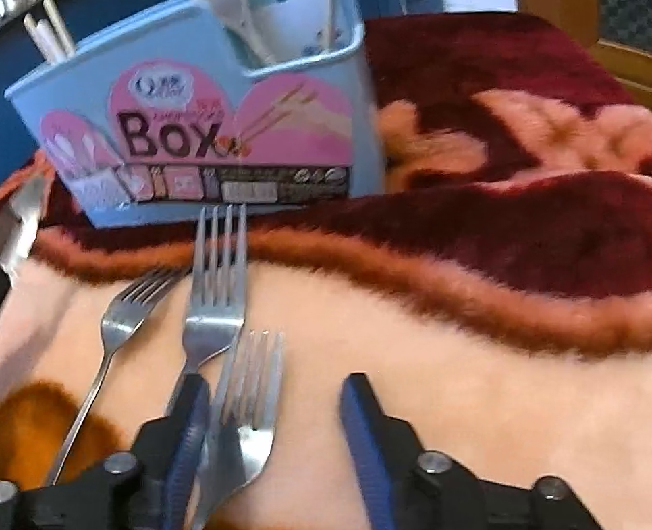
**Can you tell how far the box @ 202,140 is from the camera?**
From where the picture was taken, the box @ 202,140 is about 17.6 cm away.

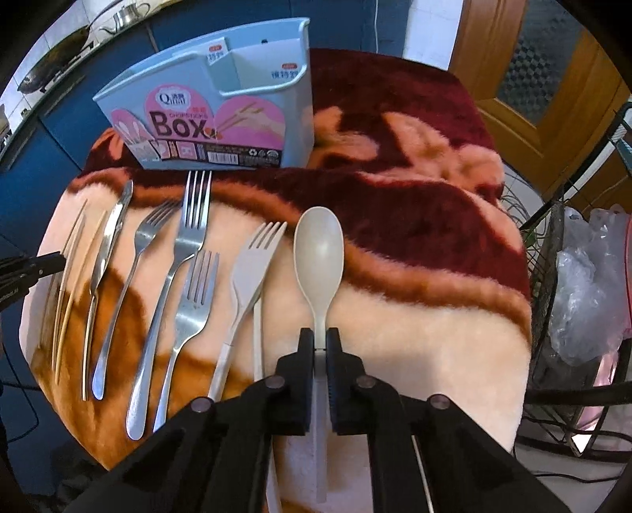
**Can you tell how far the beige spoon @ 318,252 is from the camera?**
From where the picture was taken, the beige spoon @ 318,252 is about 13.6 cm away.

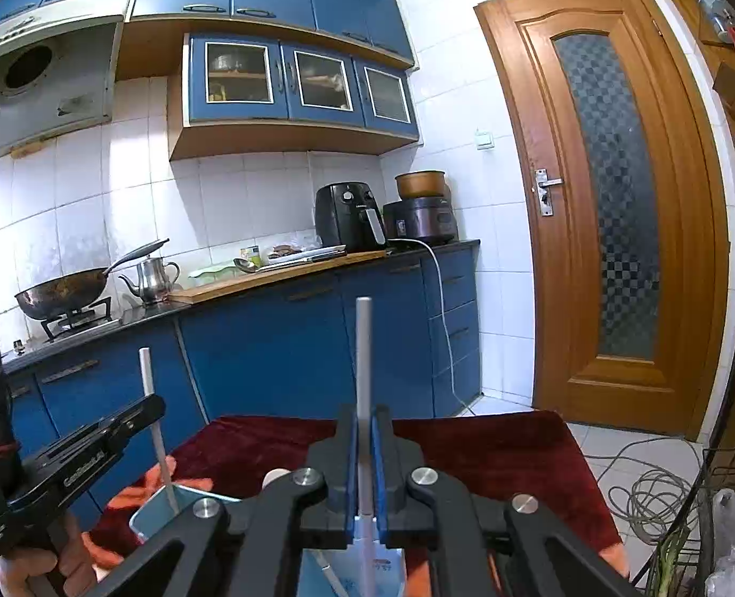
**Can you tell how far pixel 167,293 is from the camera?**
From where the picture was taken, pixel 167,293 is about 96.7 cm away.

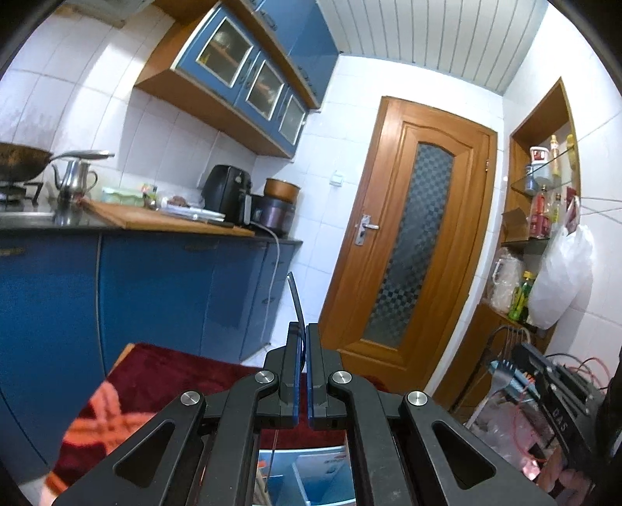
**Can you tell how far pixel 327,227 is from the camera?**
From where the picture was taken, pixel 327,227 is about 151.8 cm away.

